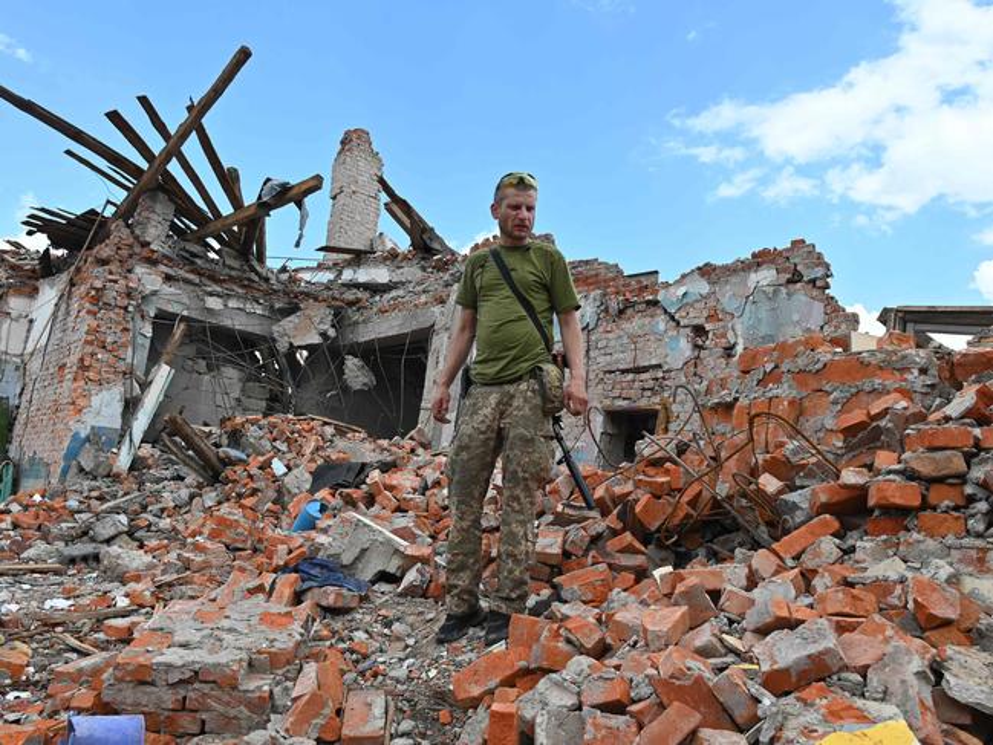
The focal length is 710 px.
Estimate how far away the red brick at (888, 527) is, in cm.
255.1
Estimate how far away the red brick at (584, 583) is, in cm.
289.3
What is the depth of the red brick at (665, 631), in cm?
210.4
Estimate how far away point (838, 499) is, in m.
2.75
